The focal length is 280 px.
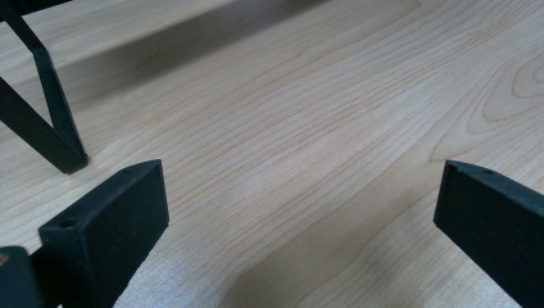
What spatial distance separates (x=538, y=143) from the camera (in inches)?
3.73

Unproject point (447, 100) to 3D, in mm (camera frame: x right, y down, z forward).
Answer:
(71, -22, 112)

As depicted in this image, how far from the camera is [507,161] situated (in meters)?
0.09

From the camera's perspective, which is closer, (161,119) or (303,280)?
(303,280)

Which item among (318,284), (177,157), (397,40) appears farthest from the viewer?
(397,40)

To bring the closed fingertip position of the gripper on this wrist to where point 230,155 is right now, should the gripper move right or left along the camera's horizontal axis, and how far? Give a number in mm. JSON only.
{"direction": "left", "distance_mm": 25}

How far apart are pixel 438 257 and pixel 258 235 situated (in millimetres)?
49

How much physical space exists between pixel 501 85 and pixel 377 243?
0.09 meters

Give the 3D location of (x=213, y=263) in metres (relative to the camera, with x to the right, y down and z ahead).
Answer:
(-0.016, 0.030, 0.077)

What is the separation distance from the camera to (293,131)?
0.353 ft

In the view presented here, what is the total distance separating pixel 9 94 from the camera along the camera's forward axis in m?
0.08

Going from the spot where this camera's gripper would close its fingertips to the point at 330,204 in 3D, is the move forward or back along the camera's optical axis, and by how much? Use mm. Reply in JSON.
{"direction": "back", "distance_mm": 27}

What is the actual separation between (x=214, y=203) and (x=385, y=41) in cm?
12.0

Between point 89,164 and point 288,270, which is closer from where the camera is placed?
point 288,270

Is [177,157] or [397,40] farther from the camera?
[397,40]

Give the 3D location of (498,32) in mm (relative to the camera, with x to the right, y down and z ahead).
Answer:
(115, -62, 141)

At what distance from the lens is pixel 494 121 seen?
0.337 feet

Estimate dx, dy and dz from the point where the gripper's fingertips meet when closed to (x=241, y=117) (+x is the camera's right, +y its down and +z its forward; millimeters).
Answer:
(-22, -23, 1)

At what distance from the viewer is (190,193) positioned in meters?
0.09

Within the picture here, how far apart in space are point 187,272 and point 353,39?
135 millimetres

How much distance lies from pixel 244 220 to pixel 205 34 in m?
0.12

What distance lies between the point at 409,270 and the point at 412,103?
0.07 meters

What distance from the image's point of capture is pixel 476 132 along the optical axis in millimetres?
100

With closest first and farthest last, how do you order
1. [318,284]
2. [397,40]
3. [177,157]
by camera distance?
[318,284]
[177,157]
[397,40]

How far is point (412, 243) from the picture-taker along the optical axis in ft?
0.25

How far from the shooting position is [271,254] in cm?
7.8

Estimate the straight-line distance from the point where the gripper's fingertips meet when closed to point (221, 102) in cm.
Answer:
4.5
